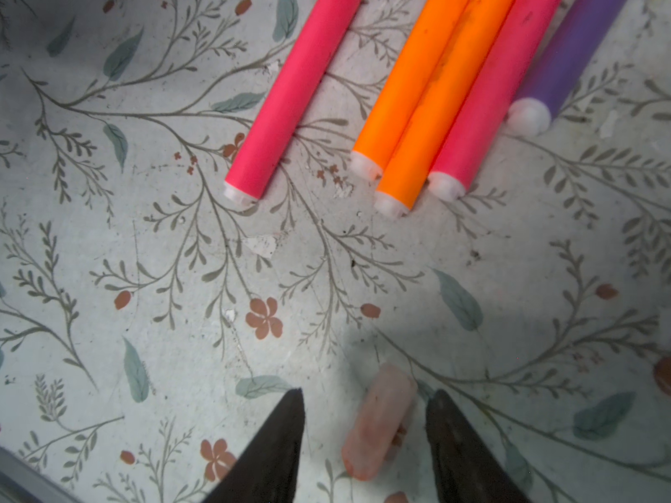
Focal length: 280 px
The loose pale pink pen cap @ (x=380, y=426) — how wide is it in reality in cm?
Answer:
1.5 cm
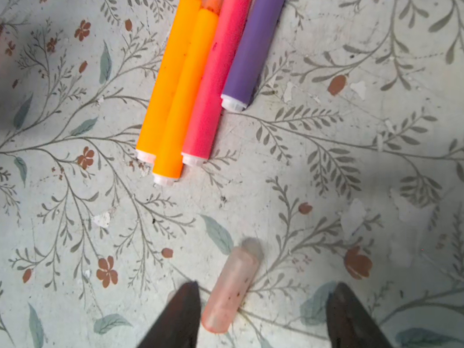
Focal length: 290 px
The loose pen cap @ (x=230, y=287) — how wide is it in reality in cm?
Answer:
1.6 cm
